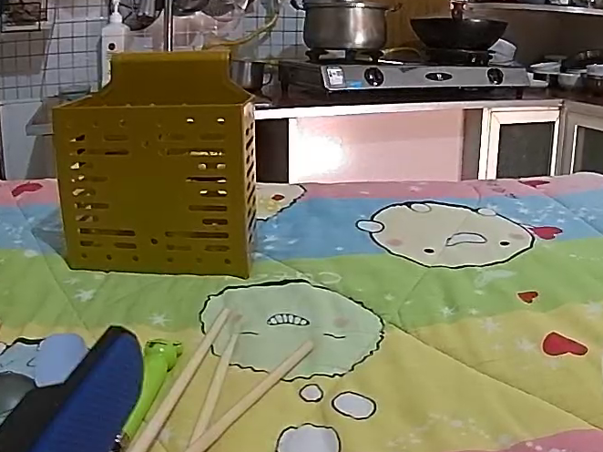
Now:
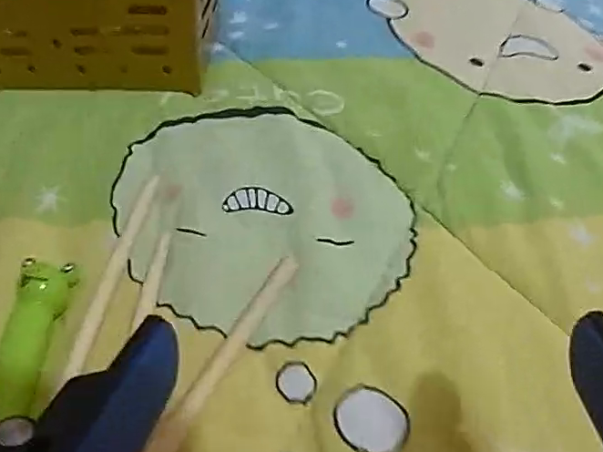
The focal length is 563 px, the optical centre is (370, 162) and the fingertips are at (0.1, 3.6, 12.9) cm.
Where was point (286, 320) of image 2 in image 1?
[306, 368]
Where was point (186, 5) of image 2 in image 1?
[240, 219]
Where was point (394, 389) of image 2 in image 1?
[368, 393]
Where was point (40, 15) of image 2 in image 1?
[143, 221]
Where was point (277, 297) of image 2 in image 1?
[301, 358]
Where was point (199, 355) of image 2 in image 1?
[254, 381]
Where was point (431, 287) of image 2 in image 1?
[392, 353]
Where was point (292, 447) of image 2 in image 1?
[309, 419]
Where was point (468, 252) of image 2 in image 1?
[415, 339]
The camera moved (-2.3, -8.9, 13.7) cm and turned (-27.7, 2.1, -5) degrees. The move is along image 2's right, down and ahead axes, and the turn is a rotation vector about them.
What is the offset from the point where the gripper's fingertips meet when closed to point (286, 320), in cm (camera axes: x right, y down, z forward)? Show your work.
Same point in image 1: (306, 368)
Lens distortion: small
With the camera's turn undone = (306, 368) rotated by (27.7, -2.1, 5) degrees = (283, 81)
Disparity in y = 81 - 320 = -239 px
Pixels from centre = 81 - 162 = -81 px
Depth = (focal length × move down - pixels from centre × move ahead) / disparity = (563 × (-8.9) - (-81) × 13.7) / (-239) = (-5010.7 - (-1109.7)) / (-239) = -3901 / (-239) = 16.3 cm
Right of the camera ≈ -2.5 cm
Down from the camera ≈ 4.8 cm
From the fingertips = (right, down, depth) - fingertips = (-2.5, 4.8, 16.3) - (0.1, 3.6, 12.9) = (-2.6, 1.2, 3.4) cm
Would the fingertips close on that exact spot? no
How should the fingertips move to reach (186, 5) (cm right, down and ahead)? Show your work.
Same point in image 1: (240, 219)
Lens distortion: too large to triangulate
Estimated depth ≈ 23.4 cm
Right of the camera ≈ -8.2 cm
Down from the camera ≈ -7.0 cm
From the fingertips = (right, down, depth) - fingertips = (-8.2, -7.0, 23.4) - (0.1, 3.6, 12.9) = (-8.3, -10.6, 10.5) cm
Would the fingertips close on that exact spot? no
